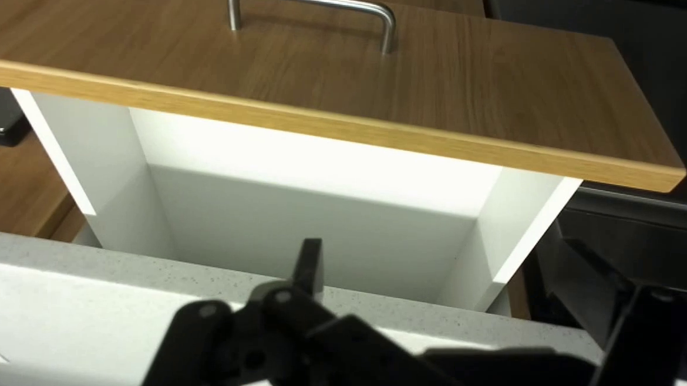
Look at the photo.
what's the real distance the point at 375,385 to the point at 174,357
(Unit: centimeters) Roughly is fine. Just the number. 4
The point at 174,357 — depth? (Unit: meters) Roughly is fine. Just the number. 0.09
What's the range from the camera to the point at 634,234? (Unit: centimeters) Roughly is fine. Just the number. 46
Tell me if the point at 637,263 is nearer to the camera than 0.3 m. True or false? False.
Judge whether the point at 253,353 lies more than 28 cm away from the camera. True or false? False.
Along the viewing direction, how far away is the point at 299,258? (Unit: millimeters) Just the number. 136
